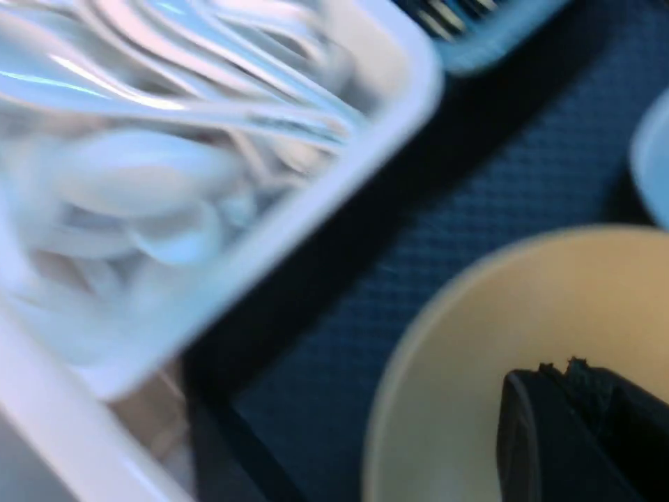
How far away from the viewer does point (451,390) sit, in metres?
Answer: 0.273
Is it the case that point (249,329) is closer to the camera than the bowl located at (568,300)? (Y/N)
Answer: N
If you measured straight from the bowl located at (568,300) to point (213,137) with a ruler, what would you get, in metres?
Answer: 0.186
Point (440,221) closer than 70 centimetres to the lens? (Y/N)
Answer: Y
